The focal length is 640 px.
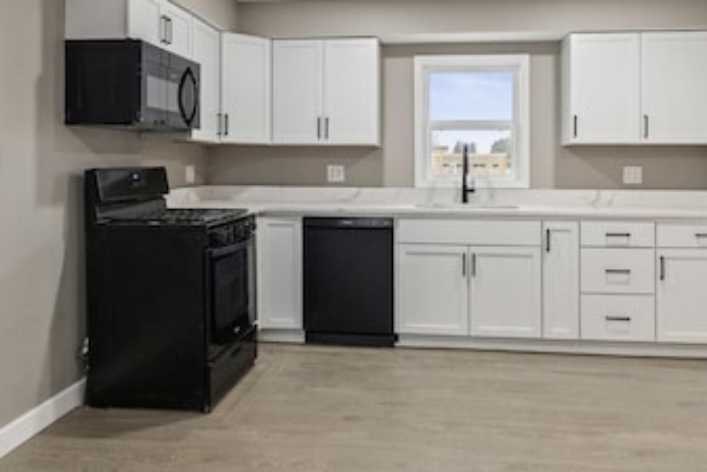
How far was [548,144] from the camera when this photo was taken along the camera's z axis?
184 inches

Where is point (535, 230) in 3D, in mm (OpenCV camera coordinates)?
(1181, -40, 4119)

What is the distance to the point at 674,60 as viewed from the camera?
4205mm

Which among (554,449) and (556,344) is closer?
(554,449)

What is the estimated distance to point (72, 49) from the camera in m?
3.06

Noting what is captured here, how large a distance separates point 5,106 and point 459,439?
2.42m

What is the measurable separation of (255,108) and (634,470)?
325cm

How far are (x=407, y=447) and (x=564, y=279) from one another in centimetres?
184

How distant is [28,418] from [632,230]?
11.4ft

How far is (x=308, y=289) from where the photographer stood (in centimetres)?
438

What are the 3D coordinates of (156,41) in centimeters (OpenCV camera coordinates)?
(-105, -105, 342)

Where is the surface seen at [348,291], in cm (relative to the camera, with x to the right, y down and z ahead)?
(-3, 37, 433)

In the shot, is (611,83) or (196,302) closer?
(196,302)

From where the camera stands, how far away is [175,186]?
14.2 feet

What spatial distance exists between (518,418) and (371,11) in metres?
2.90

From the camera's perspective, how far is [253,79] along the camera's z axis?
4.53 m

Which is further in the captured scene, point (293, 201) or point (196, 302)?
point (293, 201)

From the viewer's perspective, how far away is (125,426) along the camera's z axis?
305 centimetres

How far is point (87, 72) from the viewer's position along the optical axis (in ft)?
10.0

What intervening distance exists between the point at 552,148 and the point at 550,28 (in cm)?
87

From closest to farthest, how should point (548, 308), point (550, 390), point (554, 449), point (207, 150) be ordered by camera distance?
1. point (554, 449)
2. point (550, 390)
3. point (548, 308)
4. point (207, 150)

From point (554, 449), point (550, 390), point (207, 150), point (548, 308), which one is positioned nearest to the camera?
point (554, 449)

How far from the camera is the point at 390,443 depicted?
2844 mm
